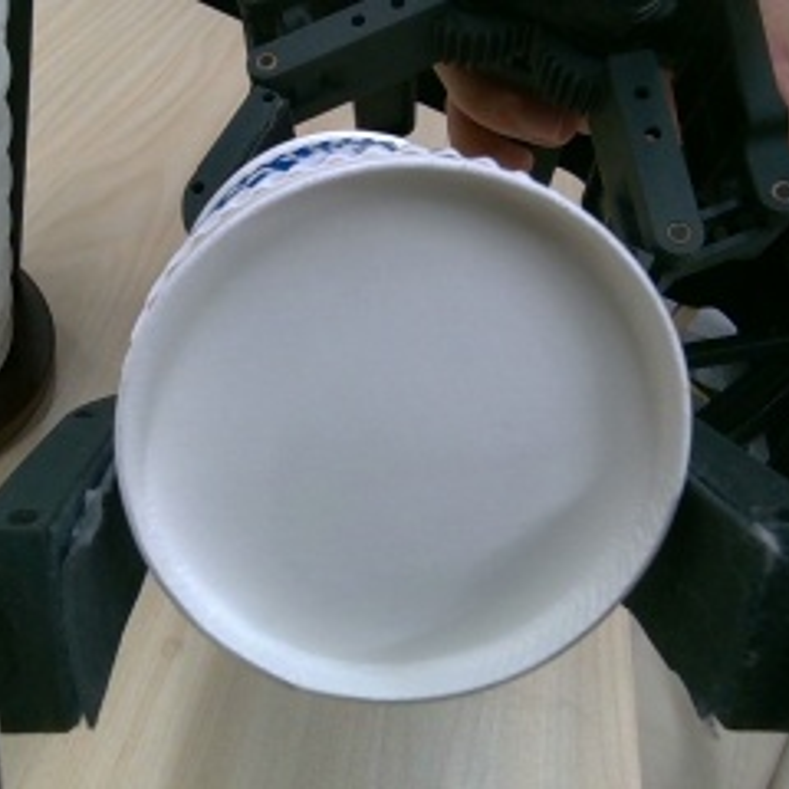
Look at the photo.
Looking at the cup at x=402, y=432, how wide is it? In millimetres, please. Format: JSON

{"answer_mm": 57}

